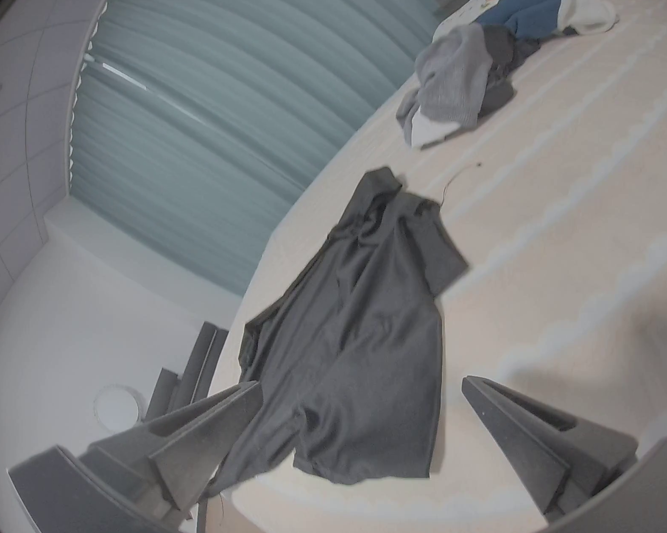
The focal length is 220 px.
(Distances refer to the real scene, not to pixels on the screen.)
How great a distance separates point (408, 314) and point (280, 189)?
66.71 inches

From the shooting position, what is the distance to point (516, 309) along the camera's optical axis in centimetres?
11.0

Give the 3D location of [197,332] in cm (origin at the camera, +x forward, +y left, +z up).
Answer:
(227.2, 158.2, -73.9)

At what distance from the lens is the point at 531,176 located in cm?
13.7

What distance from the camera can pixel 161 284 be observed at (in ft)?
6.845

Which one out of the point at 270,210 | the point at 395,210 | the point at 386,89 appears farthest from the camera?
the point at 270,210

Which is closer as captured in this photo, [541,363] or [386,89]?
[541,363]

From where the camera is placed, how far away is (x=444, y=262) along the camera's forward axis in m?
0.178

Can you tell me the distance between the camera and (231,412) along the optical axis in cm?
6.8

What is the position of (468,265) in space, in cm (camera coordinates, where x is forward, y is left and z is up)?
(15.8, -10.9, 0.1)

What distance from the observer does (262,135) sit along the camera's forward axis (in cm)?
139.1

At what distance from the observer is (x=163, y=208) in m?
1.804

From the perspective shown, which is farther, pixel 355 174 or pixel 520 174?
pixel 355 174

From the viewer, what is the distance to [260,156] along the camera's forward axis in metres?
1.496

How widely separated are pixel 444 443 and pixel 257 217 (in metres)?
1.982

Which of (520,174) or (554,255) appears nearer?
(554,255)

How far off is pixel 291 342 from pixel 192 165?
1.854 m

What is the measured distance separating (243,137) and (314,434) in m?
1.745

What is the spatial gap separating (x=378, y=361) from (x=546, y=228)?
0.175 metres

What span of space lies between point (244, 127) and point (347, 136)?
728 mm

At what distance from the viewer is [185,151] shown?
1452 millimetres

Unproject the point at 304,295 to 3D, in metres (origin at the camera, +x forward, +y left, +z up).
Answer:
(0.398, 0.053, -0.053)

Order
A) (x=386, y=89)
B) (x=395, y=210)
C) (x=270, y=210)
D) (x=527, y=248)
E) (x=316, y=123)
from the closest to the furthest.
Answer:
(x=527, y=248)
(x=395, y=210)
(x=386, y=89)
(x=316, y=123)
(x=270, y=210)
